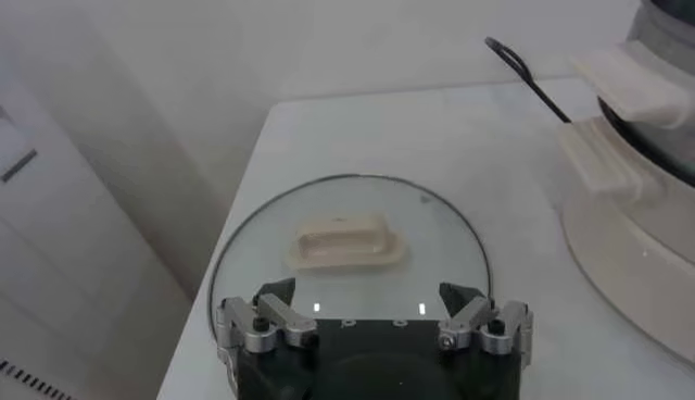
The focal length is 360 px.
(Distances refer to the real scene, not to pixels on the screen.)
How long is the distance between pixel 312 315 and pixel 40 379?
0.399 metres

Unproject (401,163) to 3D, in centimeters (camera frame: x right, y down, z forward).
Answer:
(6.8, -5.0, 46.7)

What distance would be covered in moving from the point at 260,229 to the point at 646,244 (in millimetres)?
347

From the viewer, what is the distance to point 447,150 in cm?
47.7

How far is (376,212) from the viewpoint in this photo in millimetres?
405

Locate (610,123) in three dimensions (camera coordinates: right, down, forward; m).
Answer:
(0.187, -0.056, 0.253)

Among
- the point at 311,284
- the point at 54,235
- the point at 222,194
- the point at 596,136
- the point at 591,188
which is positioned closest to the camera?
the point at 591,188

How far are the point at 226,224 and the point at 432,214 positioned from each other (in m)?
0.237

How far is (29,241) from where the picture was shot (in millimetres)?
447

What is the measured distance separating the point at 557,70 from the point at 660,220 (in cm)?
44.3

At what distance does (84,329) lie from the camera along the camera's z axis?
1.700 feet

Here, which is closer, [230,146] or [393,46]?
[393,46]

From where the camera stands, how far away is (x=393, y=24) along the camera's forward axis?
1.748 ft

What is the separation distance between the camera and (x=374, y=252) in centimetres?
32.2

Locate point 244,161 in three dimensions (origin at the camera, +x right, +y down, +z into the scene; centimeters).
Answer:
(-20.5, -7.9, 69.9)

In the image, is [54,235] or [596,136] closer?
[596,136]

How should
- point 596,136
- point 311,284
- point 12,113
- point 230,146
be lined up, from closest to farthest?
point 596,136 → point 311,284 → point 12,113 → point 230,146

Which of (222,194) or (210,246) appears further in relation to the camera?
(210,246)

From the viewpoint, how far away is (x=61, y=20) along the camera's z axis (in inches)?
20.88

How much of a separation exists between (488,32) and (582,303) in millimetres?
419

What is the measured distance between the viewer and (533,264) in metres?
0.337

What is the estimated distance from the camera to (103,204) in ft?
1.871

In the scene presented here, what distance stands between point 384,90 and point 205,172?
39.0 centimetres
